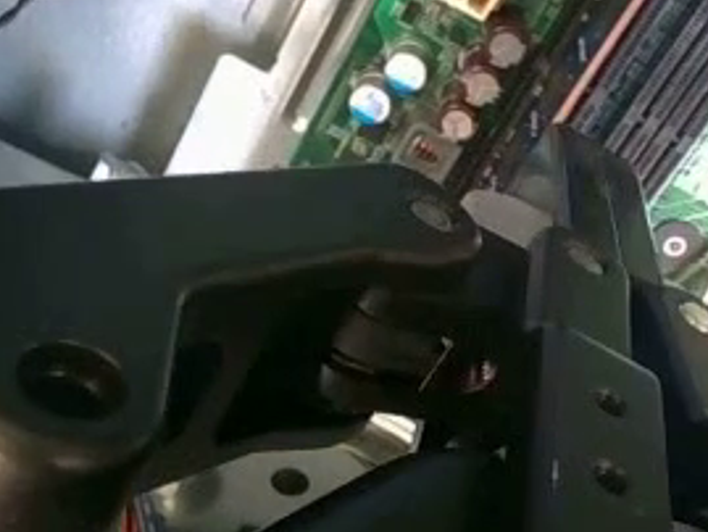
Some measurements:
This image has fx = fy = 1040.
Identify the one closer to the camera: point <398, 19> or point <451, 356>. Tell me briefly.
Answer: Point <451, 356> is in front.
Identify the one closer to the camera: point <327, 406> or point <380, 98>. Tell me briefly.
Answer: Point <327, 406> is in front.
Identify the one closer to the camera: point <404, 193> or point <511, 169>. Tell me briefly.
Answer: Point <404, 193> is in front.
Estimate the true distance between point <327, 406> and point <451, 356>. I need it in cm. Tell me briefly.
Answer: The distance is about 1.3 centimeters.
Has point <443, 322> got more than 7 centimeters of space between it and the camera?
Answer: Yep
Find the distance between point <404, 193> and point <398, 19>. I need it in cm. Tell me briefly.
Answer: 9.6 centimeters
